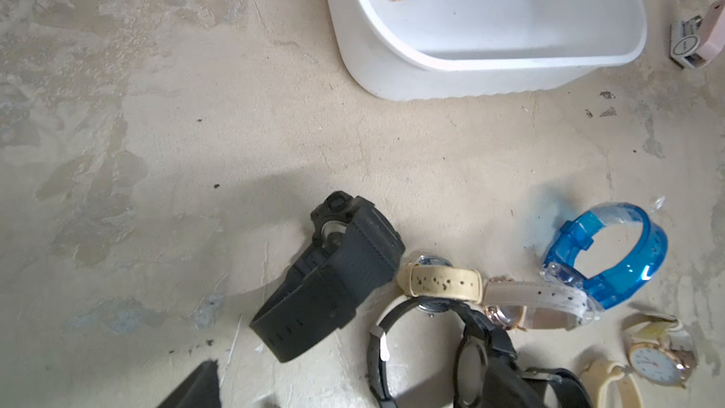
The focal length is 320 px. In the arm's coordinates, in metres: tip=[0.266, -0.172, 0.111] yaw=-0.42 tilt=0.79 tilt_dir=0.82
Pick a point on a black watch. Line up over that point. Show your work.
Black watch: pixel (331, 280)
Where the gripper would land: (326, 351)
Offset right in the picture ≈ -0.001 m
Offset up in the picture ≈ 0.026 m
Picture right, in the arm's axes = (cos(yaw), sin(yaw)) = (cos(-0.42), sin(-0.42)) = (0.913, -0.408)
Picture up, in the arm's axes = (-sin(yaw), cos(yaw)) = (0.408, 0.913)
Move = offset right × picture right + offset up × picture up = -0.001 × (0.913, -0.408) + 0.026 × (0.408, 0.913) = (0.010, 0.024) m
Target = tip + move = (0.266, -0.172) + (0.010, 0.024) = (0.276, -0.148) m
Distance to move = √(0.010² + 0.024²) = 0.026 m
Lined up to begin with (within 0.02 m)? 0.026 ≥ 0.02, so no
